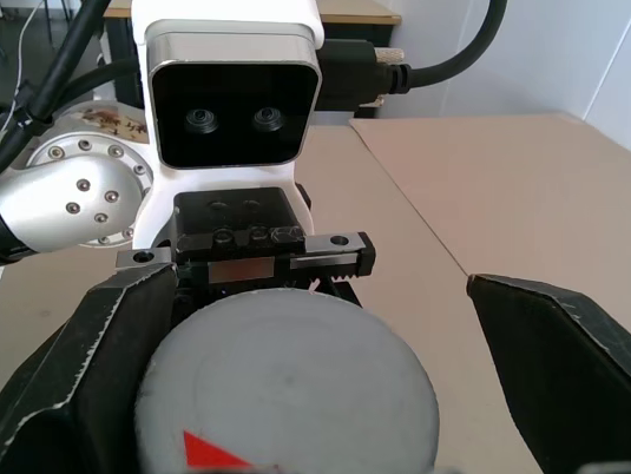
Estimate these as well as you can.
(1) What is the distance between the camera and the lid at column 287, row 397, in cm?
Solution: From the viewpoint of this photo, the lid at column 287, row 397 is 7.1 centimeters away.
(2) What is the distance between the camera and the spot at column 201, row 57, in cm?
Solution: From the viewpoint of this photo, the spot at column 201, row 57 is 10.2 centimeters away.
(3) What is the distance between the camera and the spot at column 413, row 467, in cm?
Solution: From the viewpoint of this photo, the spot at column 413, row 467 is 6.6 centimeters away.
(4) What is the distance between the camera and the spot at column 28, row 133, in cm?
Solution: From the viewpoint of this photo, the spot at column 28, row 133 is 14.5 centimeters away.
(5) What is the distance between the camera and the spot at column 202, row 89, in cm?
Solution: From the viewpoint of this photo, the spot at column 202, row 89 is 10.9 centimeters away.
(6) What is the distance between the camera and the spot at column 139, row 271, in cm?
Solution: From the viewpoint of this photo, the spot at column 139, row 271 is 8.6 centimeters away.
